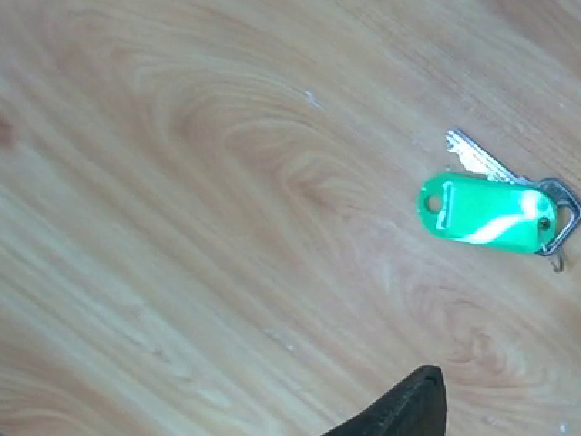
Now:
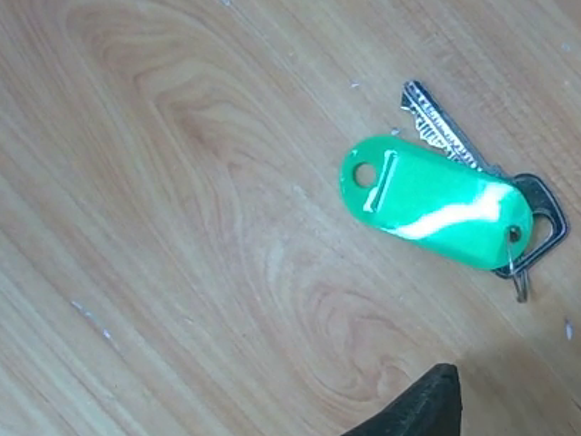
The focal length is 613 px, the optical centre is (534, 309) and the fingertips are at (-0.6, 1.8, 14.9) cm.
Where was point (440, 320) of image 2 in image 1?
[507, 295]
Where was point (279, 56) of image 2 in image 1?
[360, 134]
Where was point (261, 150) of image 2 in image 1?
[361, 202]
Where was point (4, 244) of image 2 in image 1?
[216, 300]
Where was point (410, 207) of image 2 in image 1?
[470, 220]
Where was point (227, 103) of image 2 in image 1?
[333, 175]
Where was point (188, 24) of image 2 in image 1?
[298, 128]
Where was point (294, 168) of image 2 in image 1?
[385, 209]
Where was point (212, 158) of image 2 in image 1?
[332, 215]
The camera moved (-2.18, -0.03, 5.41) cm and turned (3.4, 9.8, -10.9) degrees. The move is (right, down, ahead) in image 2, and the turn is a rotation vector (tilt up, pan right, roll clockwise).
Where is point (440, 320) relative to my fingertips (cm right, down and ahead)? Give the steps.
Match in image 1: (507, 295)
Lens distortion: small
Corrected for the turn = (507, 295) rotated by (-3.4, -9.8, 10.9) degrees = (400, 316)
Shift in x = 400 − 440 = -40 px
Pixels from centre = 400 − 534 = -134 px
Depth = (focal length × move right − pixels from centre × move ahead) / shift = (613 × (-2.18) − (-134) × 5.41) / (-40) = (-1336.34 − (-724.94)) / (-40) = -611.4 / (-40) = 15.3 cm
Right of the camera = (x − centre x) × depth / focal length = (440 − 534) × 15.3 / 613 = -2.3 cm
Down from the camera = (y − centre y) × depth / focal length = (320 − 309) × 15.3 / 613 = 0.3 cm
Offset = (right, down, depth) − fingertips = (-2.3, 0.3, 15.3) − (-0.6, 1.8, 14.9) = (-1.7, -1.5, 0.4) cm
Between the fingers? maybe
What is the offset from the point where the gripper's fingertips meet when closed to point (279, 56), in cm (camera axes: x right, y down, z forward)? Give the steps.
Match in image 1: (360, 134)
Lens distortion: small
Corrected for the turn = (360, 134) rotated by (-3.4, -9.8, 10.9) degrees = (280, 122)
Shift in y = 122 − 56 = 66 px
Pixels from centre = 122 − 309 = -187 px
Depth = (focal length × move down − pixels from centre × move ahead) / shift = (613 × (-0.03) − (-187) × 5.41) / 66 = (-18.39 − (-1011.67)) / 66 = 993.28 / 66 = 15.0 cm
Right of the camera = (x − centre x) × depth / focal length = (279 − 534) × 15.0 / 613 = -6.2 cm
Down from the camera = (y − centre y) × depth / focal length = (56 − 309) × 15.0 / 613 = -6.2 cm
Offset = (right, down, depth) − fingertips = (-6.2, -6.2, 15.0) − (-0.6, 1.8, 14.9) = (-5.6, -8.0, 0.1) cm
Between the fingers? no
